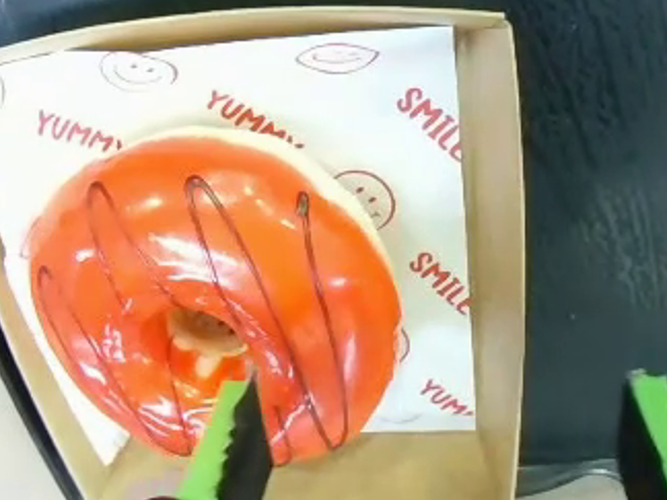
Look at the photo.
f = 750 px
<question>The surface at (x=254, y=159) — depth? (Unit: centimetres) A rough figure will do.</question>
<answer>14 centimetres</answer>
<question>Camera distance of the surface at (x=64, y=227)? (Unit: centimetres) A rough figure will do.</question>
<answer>15 centimetres</answer>
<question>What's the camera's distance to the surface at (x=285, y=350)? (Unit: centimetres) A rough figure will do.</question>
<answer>15 centimetres</answer>
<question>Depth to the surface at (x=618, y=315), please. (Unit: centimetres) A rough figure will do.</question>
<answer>19 centimetres</answer>
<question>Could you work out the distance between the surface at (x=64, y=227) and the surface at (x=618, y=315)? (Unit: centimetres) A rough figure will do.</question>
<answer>14 centimetres</answer>
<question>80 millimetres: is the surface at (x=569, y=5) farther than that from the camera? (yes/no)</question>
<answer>Yes</answer>
